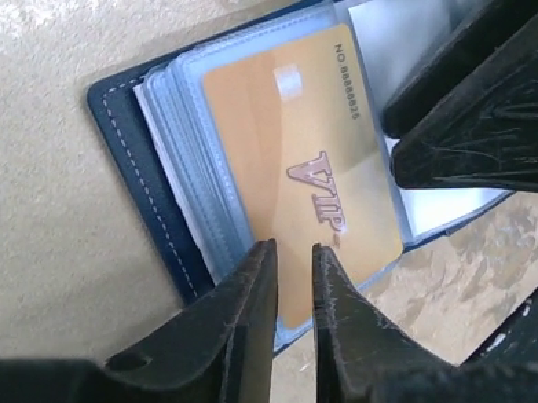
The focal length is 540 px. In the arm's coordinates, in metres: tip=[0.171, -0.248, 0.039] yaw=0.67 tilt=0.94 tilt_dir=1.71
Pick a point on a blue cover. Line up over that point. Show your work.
Blue cover: at (116, 113)
Where the gripper would land: (265, 245)
Error right in the image: about -0.041 m
Error up in the image: about 0.039 m
Image right, in the arm's axes = (cos(yaw), sin(yaw)) = (cos(0.67), sin(0.67)) = (0.784, 0.621)
Image up, in the arm's axes = (-sin(yaw), cos(yaw)) = (-0.621, 0.784)
Move = error right * image right + error up * image up = -0.041 * (0.784, 0.621) + 0.039 * (-0.621, 0.784) = (-0.056, 0.005) m
Target = tip + move = (0.171, -0.248) + (-0.056, 0.005) = (0.115, -0.243) m
Length of the move = sqrt((-0.056)^2 + 0.005^2) = 0.056 m
Lined up before moving (within 0.02 m)? 0.056 >= 0.02, so no
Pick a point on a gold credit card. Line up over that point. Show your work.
Gold credit card: at (288, 106)
Where the gripper would land: (265, 245)
Error right in the image: about 0.007 m
Error up in the image: about 0.041 m
Image right, in the arm's axes = (cos(yaw), sin(yaw)) = (cos(0.67), sin(0.67)) = (0.784, 0.621)
Image up, in the arm's axes = (-sin(yaw), cos(yaw)) = (-0.621, 0.784)
Move = error right * image right + error up * image up = 0.007 * (0.784, 0.621) + 0.041 * (-0.621, 0.784) = (-0.020, 0.036) m
Target = tip + move = (0.171, -0.248) + (-0.020, 0.036) = (0.151, -0.212) m
Length of the move = sqrt((-0.020)^2 + 0.036^2) = 0.041 m
Lined up before moving (within 0.02 m)? 0.041 >= 0.02, so no
